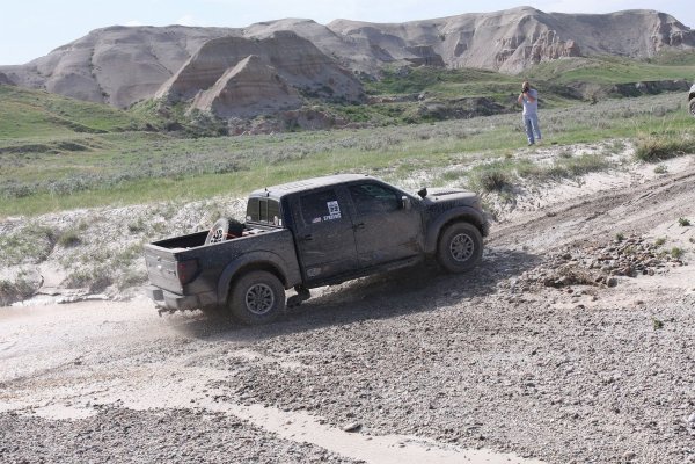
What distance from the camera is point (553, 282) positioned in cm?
1105

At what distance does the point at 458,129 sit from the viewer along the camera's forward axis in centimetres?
3744

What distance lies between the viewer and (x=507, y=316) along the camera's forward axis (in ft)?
32.7

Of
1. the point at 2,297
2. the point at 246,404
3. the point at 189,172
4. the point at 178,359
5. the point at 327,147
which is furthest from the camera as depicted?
the point at 327,147

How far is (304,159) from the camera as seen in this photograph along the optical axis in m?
26.1

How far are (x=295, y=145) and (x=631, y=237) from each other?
86.0 feet

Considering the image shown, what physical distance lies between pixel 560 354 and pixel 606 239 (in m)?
5.22

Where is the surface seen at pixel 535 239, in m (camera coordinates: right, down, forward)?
(3.12, 0.12, 13.60)

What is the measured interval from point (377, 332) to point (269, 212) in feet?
9.00

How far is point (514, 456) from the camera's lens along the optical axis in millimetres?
6242

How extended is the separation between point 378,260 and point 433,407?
15.5 ft

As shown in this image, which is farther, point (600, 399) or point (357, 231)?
point (357, 231)

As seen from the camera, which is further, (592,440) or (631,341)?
(631,341)

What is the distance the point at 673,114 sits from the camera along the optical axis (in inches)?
1041

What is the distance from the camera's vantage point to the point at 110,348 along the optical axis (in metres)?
11.1

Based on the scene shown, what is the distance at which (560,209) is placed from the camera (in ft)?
50.6

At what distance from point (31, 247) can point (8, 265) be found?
2.09 ft

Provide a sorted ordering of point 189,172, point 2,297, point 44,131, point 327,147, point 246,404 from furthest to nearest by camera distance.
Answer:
point 44,131 > point 327,147 > point 189,172 > point 2,297 > point 246,404

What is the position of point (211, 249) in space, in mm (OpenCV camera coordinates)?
(-1797, 237, 10820)

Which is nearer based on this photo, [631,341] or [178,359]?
[631,341]

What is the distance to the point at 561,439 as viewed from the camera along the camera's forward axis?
638 centimetres

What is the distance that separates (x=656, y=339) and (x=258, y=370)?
13.6 feet

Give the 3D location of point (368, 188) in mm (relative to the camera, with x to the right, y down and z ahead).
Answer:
(309, -627, 11820)
